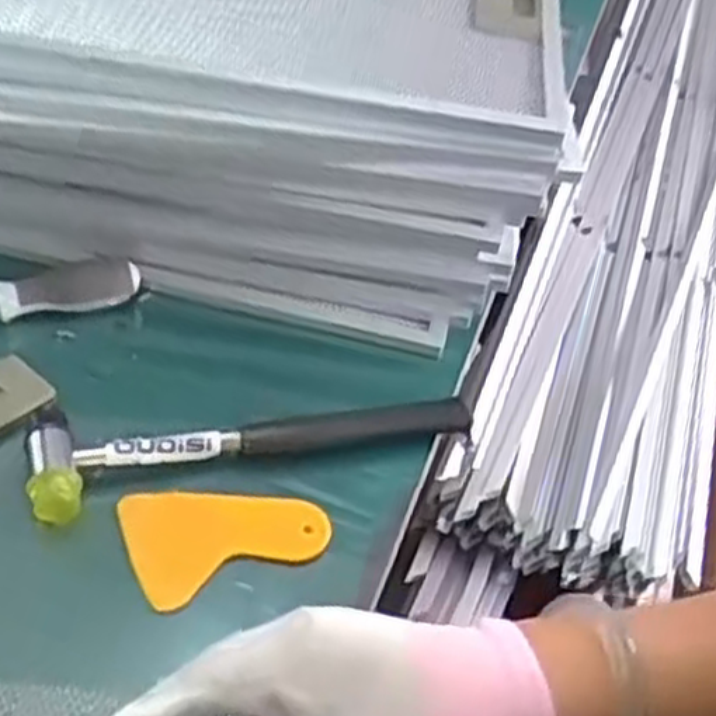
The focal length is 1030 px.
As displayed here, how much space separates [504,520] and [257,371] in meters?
0.201

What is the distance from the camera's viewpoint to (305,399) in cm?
71.9

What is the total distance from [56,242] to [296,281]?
6.05 inches

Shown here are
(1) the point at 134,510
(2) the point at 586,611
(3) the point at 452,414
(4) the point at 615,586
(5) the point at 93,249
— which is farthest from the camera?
(4) the point at 615,586

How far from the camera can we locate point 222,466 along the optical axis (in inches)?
21.87

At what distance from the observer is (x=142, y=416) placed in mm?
720

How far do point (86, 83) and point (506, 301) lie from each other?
0.940 feet

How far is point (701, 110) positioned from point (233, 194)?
652mm

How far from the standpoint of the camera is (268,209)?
60.6 cm

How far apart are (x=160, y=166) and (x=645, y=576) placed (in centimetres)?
42.5

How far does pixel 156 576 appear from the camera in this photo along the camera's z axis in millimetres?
495

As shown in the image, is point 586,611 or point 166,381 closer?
point 586,611

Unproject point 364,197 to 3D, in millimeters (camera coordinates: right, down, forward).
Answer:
(3, -90, 589)

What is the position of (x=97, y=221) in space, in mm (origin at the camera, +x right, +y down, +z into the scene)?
(-159, -83, 631)

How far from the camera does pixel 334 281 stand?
2.068 ft

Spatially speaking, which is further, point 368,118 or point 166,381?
point 166,381

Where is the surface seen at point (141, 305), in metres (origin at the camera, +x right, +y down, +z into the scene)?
(-0.136, -0.033, 0.647)

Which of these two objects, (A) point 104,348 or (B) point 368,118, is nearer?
(B) point 368,118

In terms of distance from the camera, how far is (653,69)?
3.595 ft

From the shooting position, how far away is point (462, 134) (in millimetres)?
562

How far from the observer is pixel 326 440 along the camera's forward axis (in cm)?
56.9

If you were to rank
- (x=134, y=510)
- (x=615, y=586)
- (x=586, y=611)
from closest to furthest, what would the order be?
(x=586, y=611) < (x=134, y=510) < (x=615, y=586)

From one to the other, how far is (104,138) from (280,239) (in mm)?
114
